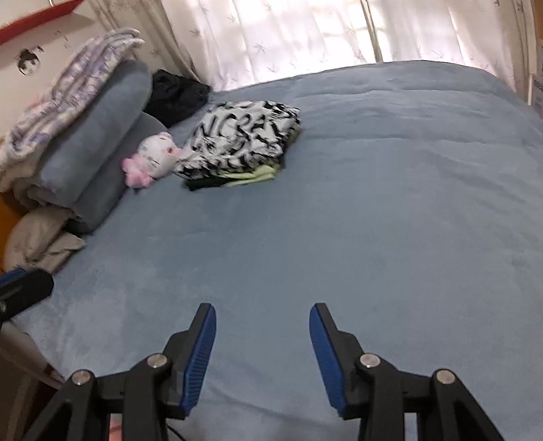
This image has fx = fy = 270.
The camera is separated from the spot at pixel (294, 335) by 33.0 centimetres.
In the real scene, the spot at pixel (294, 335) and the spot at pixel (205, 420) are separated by 16.9 centimetres, point to point.
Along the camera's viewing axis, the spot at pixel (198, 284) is 44.9 centimetres out.
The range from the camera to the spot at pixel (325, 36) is 106.2 centimetres.
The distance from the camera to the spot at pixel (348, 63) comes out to 113.8 centimetres.
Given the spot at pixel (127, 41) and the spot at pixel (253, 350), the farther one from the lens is the spot at pixel (127, 41).
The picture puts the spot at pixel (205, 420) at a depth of 26.4 centimetres.
